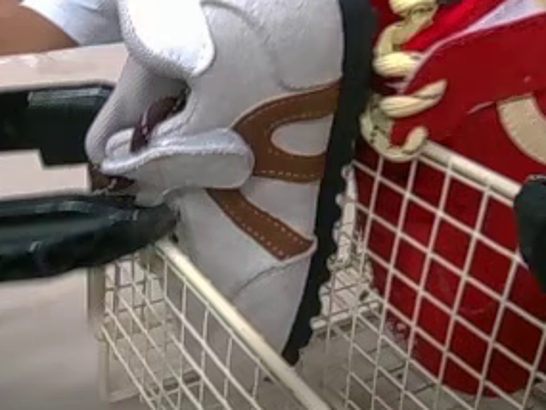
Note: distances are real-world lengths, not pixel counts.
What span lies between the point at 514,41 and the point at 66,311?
23.7 centimetres

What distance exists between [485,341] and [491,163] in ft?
0.17

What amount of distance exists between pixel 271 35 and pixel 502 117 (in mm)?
71

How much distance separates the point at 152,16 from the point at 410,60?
2.72 inches

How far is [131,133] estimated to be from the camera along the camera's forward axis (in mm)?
211

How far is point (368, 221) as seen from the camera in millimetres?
237

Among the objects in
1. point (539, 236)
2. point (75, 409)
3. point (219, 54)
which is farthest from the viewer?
point (75, 409)

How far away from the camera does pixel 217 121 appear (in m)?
0.20

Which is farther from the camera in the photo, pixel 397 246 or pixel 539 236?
pixel 397 246

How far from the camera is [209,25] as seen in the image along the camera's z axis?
0.18 meters

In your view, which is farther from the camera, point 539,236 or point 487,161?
point 487,161

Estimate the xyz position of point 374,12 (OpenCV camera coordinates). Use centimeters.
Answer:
(2.6, -5.1, 19.9)

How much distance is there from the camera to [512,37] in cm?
20.2

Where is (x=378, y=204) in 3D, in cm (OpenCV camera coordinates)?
(3.1, -0.1, 23.2)

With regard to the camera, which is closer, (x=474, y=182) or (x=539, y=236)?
(x=539, y=236)

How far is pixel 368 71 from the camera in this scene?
203mm

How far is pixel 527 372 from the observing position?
0.23 meters

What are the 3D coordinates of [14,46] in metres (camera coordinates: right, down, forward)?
(-0.306, -0.185, 0.843)

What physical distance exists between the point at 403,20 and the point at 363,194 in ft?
0.18

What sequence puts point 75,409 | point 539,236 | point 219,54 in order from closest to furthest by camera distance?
point 539,236, point 219,54, point 75,409

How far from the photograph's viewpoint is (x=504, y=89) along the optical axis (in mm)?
209

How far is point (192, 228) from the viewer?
0.22 meters

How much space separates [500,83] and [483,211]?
0.04 m
